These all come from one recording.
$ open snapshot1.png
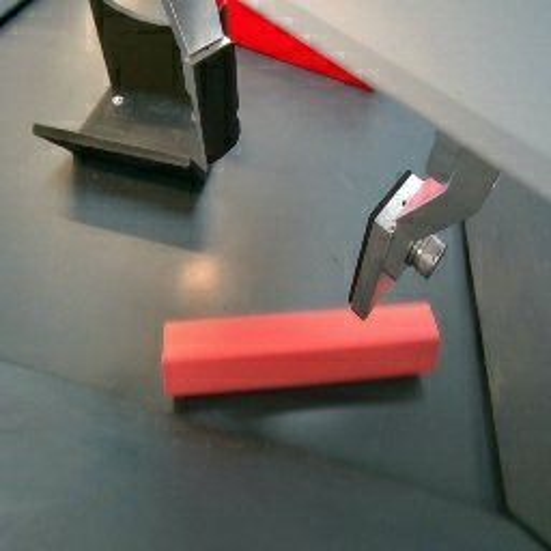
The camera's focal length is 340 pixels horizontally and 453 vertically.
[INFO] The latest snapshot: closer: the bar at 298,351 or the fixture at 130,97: the bar
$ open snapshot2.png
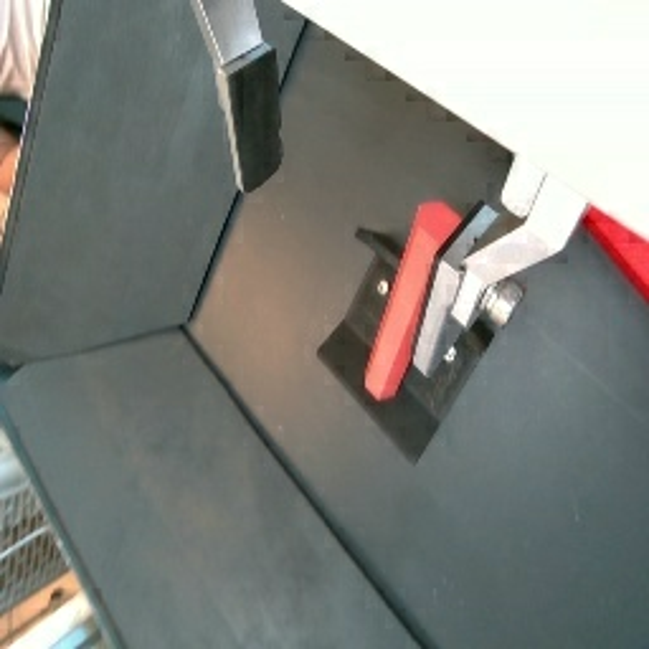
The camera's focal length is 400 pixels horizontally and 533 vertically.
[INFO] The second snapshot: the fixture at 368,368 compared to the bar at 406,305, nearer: the bar
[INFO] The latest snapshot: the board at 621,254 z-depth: 10.1 inches
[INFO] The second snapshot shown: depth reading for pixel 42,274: 17.8 inches
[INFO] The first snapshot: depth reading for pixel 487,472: 7.1 inches
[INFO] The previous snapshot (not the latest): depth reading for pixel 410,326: 7.3 inches
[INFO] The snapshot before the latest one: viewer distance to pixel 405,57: 2.7 inches
